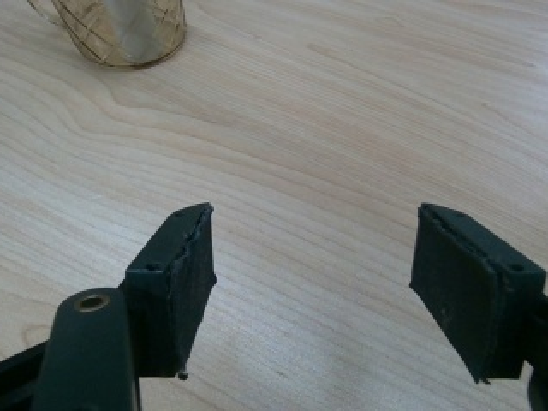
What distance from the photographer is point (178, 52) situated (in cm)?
24.1

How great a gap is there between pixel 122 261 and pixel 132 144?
0.067 meters

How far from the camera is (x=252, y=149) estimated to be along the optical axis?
19.7cm

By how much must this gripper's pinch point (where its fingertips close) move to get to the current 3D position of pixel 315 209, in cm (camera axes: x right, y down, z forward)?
(0.9, -0.6, 6.6)

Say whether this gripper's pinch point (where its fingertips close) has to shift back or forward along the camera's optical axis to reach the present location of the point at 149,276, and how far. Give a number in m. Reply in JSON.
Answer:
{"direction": "back", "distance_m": 0.044}

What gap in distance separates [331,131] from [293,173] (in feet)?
0.123

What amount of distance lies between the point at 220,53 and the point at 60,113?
0.102m

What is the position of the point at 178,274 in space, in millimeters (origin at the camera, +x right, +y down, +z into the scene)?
(-18, 13, 72)

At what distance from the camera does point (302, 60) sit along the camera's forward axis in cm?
23.9

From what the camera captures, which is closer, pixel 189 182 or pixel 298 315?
pixel 298 315

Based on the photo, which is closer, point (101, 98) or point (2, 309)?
point (2, 309)

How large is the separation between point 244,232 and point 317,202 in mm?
38

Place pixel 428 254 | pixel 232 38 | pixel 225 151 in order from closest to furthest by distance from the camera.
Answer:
pixel 428 254
pixel 225 151
pixel 232 38

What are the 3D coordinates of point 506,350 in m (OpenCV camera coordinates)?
(0.046, 0.028, 0.071)

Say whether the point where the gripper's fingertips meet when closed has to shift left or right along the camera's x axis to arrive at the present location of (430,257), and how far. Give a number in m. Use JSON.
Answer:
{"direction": "right", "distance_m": 0.029}

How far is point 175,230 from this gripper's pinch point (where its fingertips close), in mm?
43

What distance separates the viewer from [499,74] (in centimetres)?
23.7

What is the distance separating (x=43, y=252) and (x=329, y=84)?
0.580ft

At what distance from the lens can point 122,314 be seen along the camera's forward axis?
0.209 feet

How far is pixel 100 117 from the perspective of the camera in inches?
8.18

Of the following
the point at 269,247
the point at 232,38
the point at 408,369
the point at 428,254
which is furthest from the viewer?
the point at 232,38

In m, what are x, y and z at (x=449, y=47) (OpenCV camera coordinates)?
(0.121, -0.109, 0.252)

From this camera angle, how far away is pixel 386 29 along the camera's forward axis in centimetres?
26.1

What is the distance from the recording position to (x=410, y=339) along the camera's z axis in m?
0.145

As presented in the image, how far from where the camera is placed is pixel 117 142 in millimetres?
198

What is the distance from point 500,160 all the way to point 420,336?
0.112 meters
